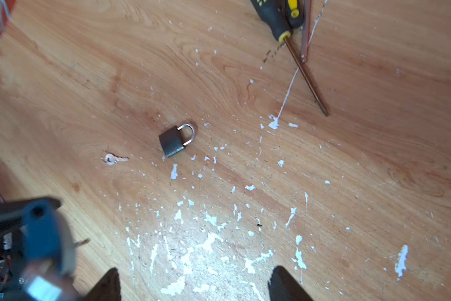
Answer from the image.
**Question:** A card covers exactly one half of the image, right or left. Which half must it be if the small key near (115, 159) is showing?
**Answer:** Right.

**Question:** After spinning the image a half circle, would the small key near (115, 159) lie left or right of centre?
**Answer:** Right.

